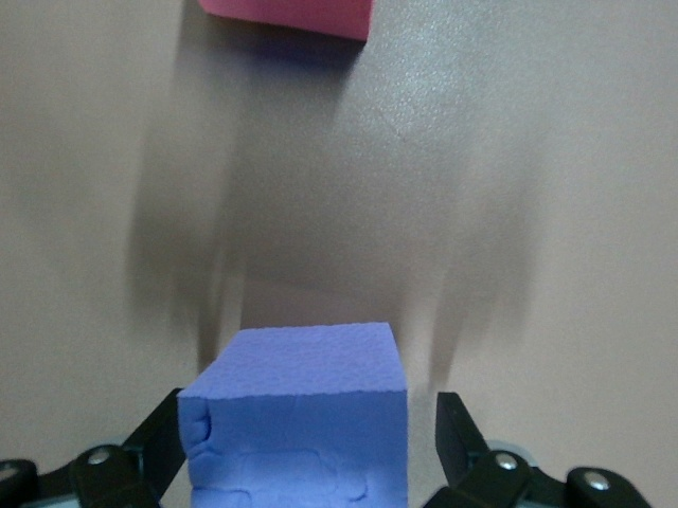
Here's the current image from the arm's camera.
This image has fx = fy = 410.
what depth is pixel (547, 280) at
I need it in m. 0.159
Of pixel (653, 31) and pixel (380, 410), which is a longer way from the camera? pixel (653, 31)
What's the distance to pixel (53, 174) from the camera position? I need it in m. 0.156
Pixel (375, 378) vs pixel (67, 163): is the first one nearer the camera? Yes.
